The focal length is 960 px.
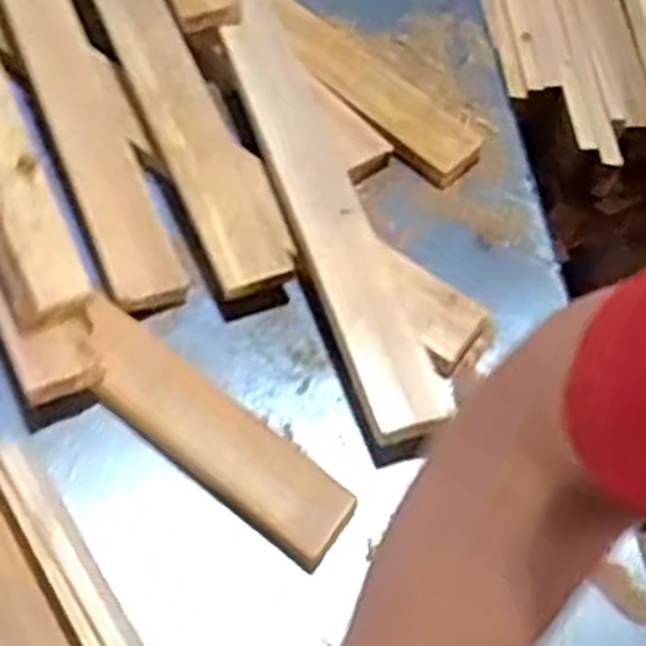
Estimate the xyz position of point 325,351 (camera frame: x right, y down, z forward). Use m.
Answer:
(0.001, 0.020, 0.674)

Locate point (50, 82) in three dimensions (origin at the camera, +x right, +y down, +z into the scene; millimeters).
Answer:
(-214, -189, 741)

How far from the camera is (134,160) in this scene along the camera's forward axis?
0.734 m

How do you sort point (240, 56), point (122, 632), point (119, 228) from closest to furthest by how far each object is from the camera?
point (122, 632), point (119, 228), point (240, 56)

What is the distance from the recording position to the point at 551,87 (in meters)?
1.027

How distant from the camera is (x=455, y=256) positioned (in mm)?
747

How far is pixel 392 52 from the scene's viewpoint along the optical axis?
0.849m

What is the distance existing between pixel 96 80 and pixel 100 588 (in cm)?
41.1

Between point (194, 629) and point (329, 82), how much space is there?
1.479ft

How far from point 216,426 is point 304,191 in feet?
0.642

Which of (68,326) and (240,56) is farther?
(240,56)

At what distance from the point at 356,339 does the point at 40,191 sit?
24.2 centimetres

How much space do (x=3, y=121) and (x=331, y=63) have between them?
0.281m

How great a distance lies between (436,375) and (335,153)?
8.01 inches

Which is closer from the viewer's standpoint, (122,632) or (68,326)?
(122,632)

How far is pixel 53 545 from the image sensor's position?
54.5 centimetres

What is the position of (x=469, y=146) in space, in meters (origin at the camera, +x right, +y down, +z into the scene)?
(0.120, -0.146, 0.785)

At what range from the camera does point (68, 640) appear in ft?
1.704

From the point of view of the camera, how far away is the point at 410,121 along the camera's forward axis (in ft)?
2.570

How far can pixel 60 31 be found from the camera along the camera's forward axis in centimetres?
77.5

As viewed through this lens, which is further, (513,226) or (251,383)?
(513,226)

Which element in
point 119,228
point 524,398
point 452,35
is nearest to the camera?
point 524,398

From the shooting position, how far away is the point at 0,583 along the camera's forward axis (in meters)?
0.539
